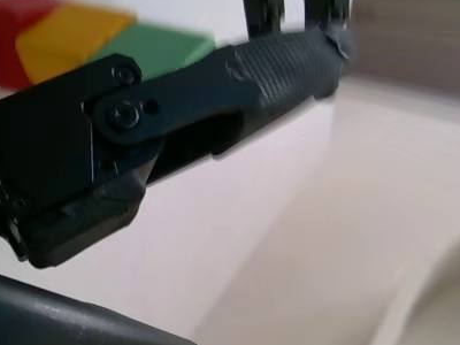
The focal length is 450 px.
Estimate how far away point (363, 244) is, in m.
0.892
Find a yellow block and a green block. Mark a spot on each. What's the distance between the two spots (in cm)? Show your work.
Yellow block: pixel (61, 43), depth ≈ 23.0 cm
Green block: pixel (161, 50), depth ≈ 22.2 cm
Offset across the image ≈ 5.2 cm
Depth offset = 23.0 − 22.2 = 0.8 cm
Straight-line distance = √(offset across the image² + depth offset²) = √(5.2² + 0.8²) = 5.3 cm
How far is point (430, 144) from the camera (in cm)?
106.7
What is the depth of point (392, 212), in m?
0.942
